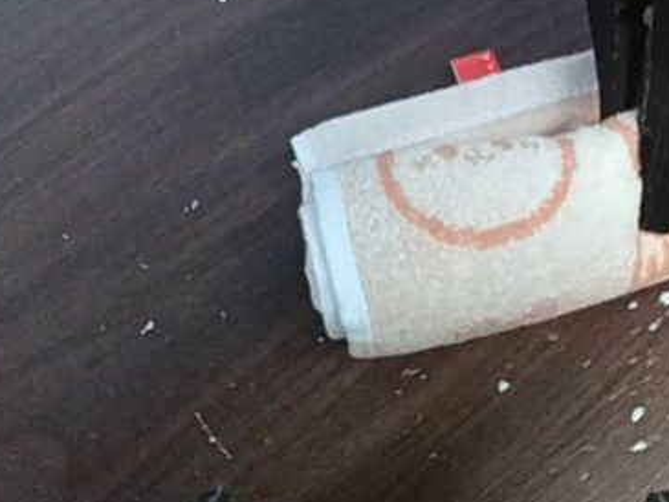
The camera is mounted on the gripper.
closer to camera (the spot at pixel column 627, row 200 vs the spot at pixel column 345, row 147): spot at pixel column 627, row 200
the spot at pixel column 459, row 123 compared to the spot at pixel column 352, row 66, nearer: spot at pixel column 459, row 123
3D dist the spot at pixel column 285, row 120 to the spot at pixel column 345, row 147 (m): 0.052
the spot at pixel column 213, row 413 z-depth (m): 0.186
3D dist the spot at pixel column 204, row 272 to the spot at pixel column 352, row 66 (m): 0.101
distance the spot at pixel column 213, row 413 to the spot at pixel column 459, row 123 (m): 0.118
